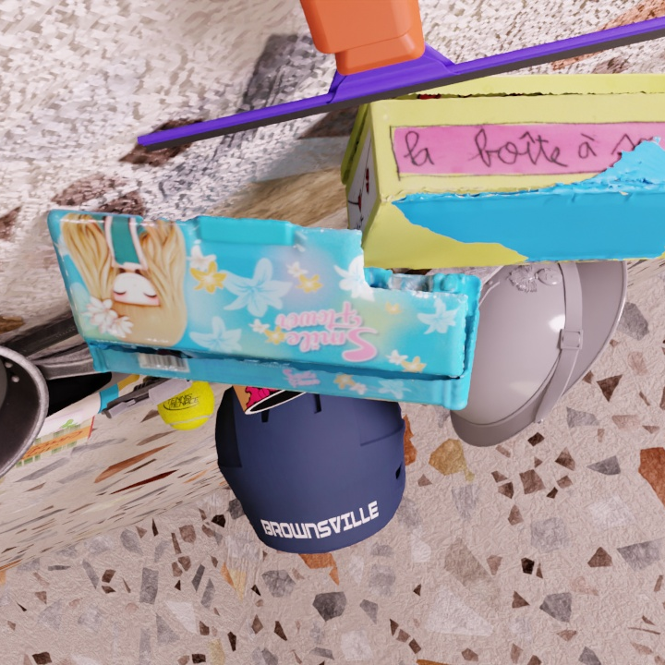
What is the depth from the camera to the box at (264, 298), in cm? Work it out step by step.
Edge pixels: (61, 279), (477, 322)
Real size across the line of sight ≈ 23.8 cm
Size in the image = √((477 − 61)² + (322 − 279)²) = 418 px
Focal length ≈ 850 px
Depth = focal length × real size / size in the image = 850 × 23.8 / 418 = 48.4 cm
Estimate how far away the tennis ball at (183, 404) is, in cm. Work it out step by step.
Edge pixels: (165, 423), (213, 392)
Real size across the line of sight ≈ 6.5 cm
Size in the image = √((213 − 165)² + (423 − 392)²) = 57 px
Depth = focal length × real size / size in the image = 850 × 6.5 / 57 = 96.9 cm
